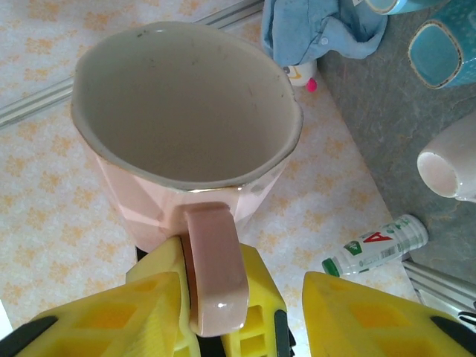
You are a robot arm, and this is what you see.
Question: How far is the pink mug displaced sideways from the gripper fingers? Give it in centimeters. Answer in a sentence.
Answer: My estimate is 2.5 centimetres to the left.

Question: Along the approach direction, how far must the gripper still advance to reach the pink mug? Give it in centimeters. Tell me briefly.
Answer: Something like 5.9 centimetres.

